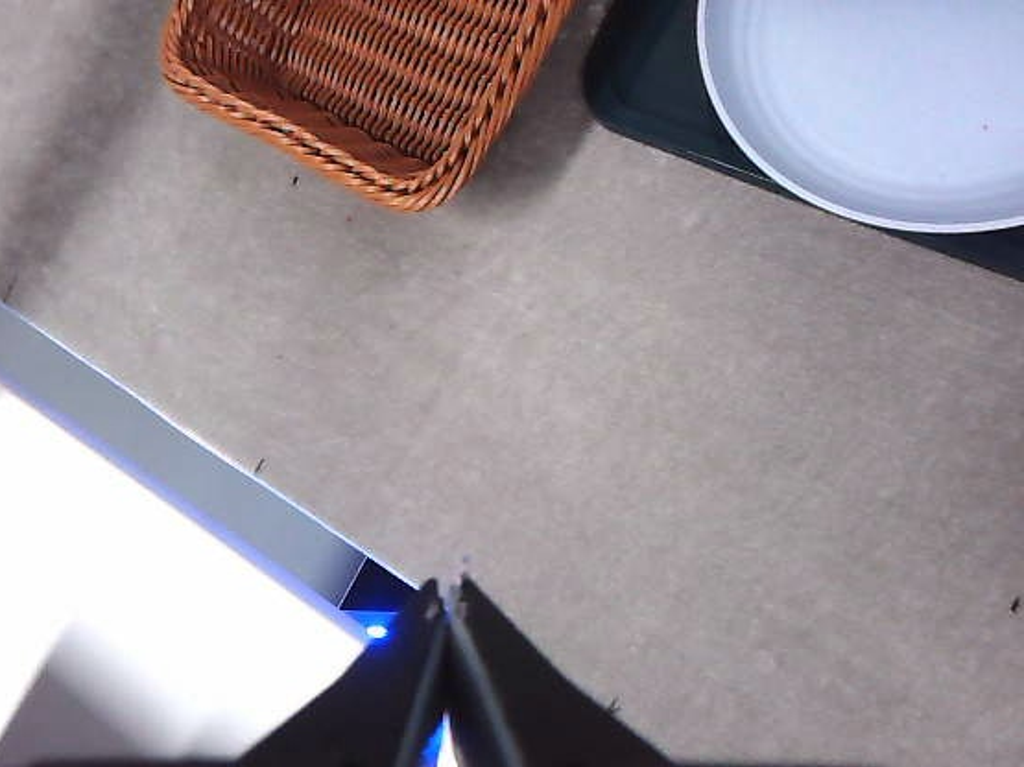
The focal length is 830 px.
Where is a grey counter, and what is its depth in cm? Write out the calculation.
Position in the image: (617, 424)
Endpoints: (364, 544), (635, 144)
Apparent size = √((635 − 364)² + (544 − 144)²) = 483 px
Real size ≈ 23.1 cm
Depth = focal length × real size ÷ apparent size = 830 × 23.1 ÷ 483 = 39.7 cm
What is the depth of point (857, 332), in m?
0.344
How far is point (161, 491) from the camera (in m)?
0.469
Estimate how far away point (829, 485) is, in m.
0.342
